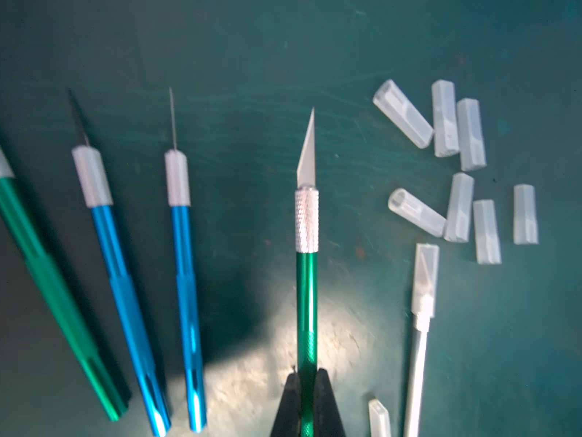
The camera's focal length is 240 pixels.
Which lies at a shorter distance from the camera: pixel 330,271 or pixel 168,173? pixel 168,173
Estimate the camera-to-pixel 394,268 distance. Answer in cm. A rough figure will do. approx. 14 centimeters
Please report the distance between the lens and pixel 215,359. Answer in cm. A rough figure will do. approx. 11 centimeters
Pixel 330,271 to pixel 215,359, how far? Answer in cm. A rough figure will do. approx. 7 centimeters
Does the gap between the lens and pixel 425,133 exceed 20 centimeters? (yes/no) no
